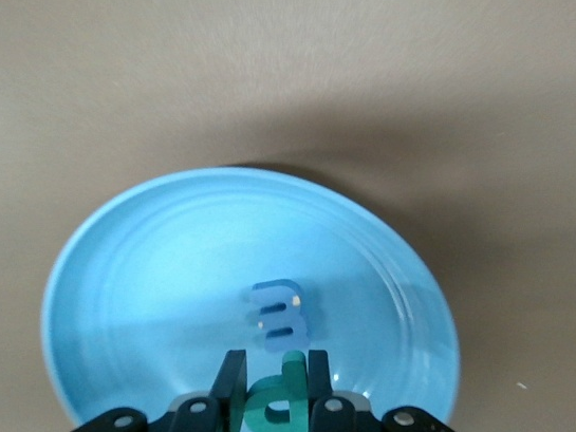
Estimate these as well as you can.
**Question:** Estimate the camera's range to the blue plate seen at [118, 278]. I need it in mm. Digits only.
**Answer:** 204

